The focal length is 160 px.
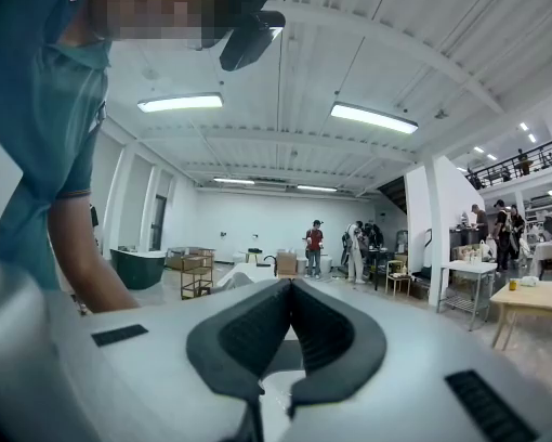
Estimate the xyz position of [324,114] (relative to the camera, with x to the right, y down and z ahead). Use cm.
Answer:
(62.8, -143.6, 186.5)

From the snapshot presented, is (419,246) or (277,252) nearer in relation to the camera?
(419,246)

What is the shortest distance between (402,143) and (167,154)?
16.062 feet

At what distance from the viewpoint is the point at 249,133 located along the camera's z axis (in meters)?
2.432

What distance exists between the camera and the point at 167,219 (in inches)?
159.54

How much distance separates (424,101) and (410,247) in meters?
2.759

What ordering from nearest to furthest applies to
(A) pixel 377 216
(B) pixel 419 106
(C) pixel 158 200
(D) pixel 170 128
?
1. (B) pixel 419 106
2. (D) pixel 170 128
3. (C) pixel 158 200
4. (A) pixel 377 216

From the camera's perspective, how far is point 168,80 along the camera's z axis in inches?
53.47

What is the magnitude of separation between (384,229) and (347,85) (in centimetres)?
437.0

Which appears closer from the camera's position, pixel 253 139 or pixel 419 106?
pixel 419 106

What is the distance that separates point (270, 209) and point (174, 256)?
283.5 cm

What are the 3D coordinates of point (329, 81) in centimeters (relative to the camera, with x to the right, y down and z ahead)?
(53.7, -146.9, 131.1)

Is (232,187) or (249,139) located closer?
(249,139)

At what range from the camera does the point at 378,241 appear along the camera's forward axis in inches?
160.19

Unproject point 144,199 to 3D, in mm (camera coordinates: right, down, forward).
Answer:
(-2993, -402, 3237)

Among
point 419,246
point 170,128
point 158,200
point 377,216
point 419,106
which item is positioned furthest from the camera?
point 377,216

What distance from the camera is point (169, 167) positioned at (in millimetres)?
3762

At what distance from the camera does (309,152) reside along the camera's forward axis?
303.2 centimetres

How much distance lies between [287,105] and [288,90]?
26.1cm

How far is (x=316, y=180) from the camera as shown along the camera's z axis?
13.915ft

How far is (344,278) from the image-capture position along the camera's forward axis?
13.171 ft

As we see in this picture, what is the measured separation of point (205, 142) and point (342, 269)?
4796mm

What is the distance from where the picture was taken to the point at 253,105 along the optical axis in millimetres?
1843
